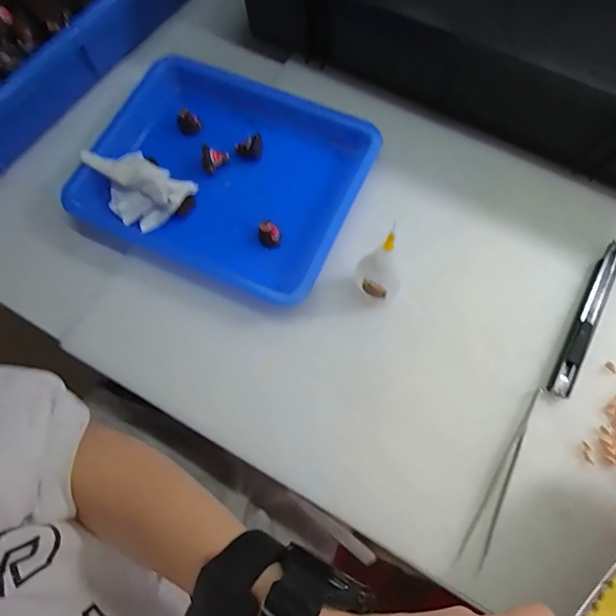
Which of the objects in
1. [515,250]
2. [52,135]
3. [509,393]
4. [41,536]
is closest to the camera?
[41,536]

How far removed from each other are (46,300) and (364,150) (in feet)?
0.93

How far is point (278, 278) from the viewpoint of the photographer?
331mm

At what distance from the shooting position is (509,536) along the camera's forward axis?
27.9 centimetres

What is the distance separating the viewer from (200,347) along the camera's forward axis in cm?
32.1

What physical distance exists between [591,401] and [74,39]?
19.26 inches

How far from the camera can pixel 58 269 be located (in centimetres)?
35.8

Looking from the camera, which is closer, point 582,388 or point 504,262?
point 582,388

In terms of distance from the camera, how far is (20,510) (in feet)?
0.78

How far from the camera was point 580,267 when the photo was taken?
1.121ft

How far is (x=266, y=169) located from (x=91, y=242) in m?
0.15

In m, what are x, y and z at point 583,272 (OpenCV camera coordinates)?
(0.217, -0.028, 0.339)

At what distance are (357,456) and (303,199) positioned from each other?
0.21 meters

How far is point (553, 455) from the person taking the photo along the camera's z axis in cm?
29.8

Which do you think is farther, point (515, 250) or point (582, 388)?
point (515, 250)

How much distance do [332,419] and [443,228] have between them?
0.599 ft

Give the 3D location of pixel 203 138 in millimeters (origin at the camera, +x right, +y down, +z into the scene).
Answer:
(-91, -147, 375)

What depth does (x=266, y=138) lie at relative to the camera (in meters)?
0.36

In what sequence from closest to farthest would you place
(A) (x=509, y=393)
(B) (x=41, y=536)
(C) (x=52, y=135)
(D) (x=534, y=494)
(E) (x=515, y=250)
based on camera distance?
(B) (x=41, y=536), (D) (x=534, y=494), (A) (x=509, y=393), (E) (x=515, y=250), (C) (x=52, y=135)

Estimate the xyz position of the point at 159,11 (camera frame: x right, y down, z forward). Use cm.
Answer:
(-14.2, -28.4, 41.4)

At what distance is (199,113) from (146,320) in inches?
7.31

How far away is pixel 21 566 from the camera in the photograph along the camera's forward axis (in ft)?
0.75

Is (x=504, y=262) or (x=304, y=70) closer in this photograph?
(x=504, y=262)
